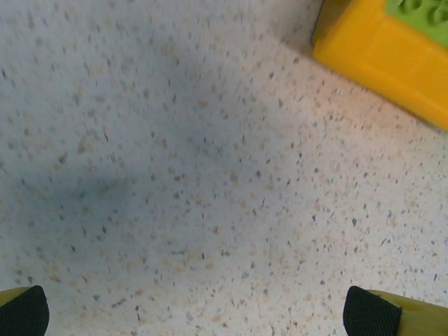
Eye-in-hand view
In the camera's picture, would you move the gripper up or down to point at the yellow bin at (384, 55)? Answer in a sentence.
In this camera frame, the fingers aim at the yellow bin at (384, 55) once they move up.
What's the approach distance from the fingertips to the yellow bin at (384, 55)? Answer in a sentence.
The forward distance from the fingertips along the gripper's pointing direction to the yellow bin at (384, 55) is 84 mm.
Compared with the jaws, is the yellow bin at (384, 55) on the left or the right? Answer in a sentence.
In the photo, the yellow bin at (384, 55) is found to the right of the gripper.
